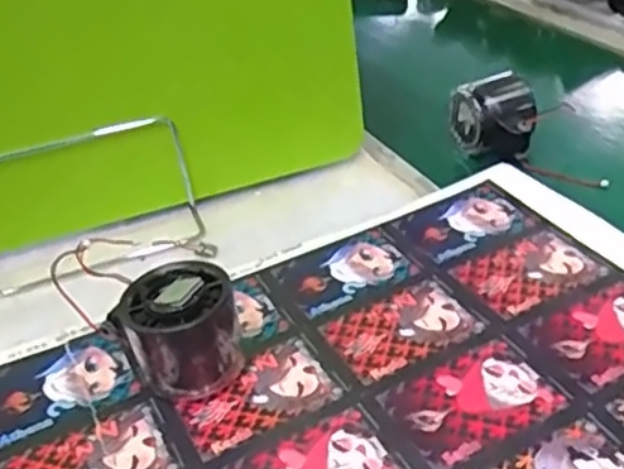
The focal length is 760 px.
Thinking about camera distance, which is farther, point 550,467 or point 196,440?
point 196,440

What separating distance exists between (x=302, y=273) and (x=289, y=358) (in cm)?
7.9

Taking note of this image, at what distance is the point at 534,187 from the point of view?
530mm

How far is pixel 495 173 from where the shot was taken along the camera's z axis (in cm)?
54.6

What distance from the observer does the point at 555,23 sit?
0.858 metres

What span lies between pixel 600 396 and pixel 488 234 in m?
0.149

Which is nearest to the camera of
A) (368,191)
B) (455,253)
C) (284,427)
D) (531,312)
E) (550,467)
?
(550,467)

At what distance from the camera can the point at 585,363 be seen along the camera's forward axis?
1.285ft

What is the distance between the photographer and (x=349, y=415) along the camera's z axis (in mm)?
382

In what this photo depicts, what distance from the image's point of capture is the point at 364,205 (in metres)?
0.541

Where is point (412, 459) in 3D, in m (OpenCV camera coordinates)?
(0.047, 0.106, 0.355)

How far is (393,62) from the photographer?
120.2 cm

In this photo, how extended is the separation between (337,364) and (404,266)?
94mm

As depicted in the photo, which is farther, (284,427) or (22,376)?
(22,376)

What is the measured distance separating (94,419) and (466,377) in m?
0.198

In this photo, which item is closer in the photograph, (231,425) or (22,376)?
(231,425)

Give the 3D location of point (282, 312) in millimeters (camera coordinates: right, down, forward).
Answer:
(-18, 47, 460)

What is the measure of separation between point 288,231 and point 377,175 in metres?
0.096

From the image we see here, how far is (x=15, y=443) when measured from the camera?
15.64 inches

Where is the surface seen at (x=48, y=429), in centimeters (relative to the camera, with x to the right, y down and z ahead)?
(-14.0, 10.3, 40.3)

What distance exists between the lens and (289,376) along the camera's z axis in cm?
41.2

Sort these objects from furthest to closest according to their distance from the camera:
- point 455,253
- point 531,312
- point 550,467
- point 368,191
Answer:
point 368,191
point 455,253
point 531,312
point 550,467

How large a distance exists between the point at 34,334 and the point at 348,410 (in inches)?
8.11
